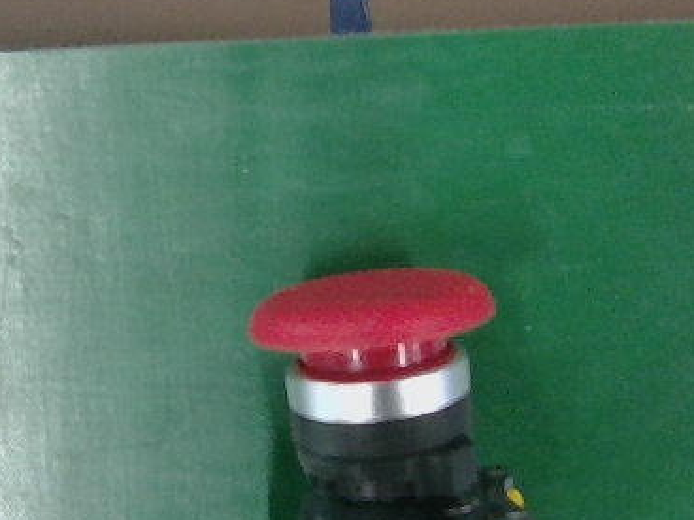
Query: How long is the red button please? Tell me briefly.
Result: Around 0.041 meters, longest side.
